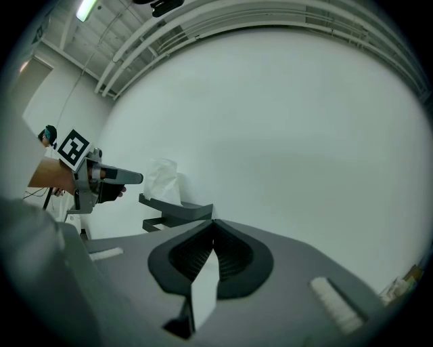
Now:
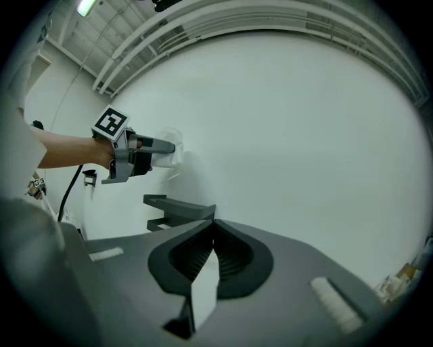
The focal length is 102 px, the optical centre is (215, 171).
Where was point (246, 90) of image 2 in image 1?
[245, 84]
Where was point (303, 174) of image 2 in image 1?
[309, 170]
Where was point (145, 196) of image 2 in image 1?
[140, 195]
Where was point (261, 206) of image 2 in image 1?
[262, 206]
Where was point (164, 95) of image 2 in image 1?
[164, 94]
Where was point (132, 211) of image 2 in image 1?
[132, 210]
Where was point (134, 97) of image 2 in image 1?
[135, 99]
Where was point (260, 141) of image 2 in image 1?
[260, 135]
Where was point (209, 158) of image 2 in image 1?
[206, 154]
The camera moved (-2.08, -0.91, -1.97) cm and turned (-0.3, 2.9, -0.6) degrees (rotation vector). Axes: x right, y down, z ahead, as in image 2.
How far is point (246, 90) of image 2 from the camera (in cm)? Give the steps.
In image 1: (245, 84)
Lens distortion: too large to triangulate
Depth ≈ 32.0 cm
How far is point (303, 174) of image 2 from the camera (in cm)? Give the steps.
In image 1: (309, 170)
Lens distortion: too large to triangulate
Depth ≈ 22.7 cm
